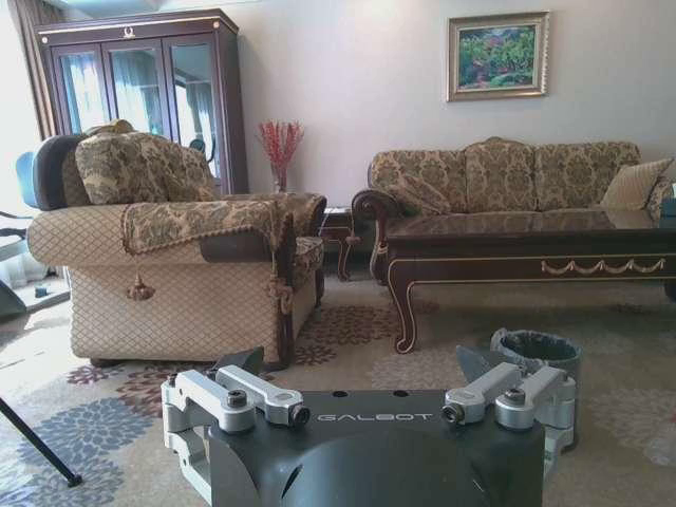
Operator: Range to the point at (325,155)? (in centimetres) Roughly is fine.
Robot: 369 centimetres.
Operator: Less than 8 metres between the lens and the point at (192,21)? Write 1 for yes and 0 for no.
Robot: 1
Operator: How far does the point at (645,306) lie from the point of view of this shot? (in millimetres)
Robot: 2196 millimetres.
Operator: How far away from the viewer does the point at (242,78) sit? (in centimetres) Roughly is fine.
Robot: 364 centimetres.
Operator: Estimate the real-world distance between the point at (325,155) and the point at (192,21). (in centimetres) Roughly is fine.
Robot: 145 centimetres.
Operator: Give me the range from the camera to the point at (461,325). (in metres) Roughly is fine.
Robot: 2.06 metres.
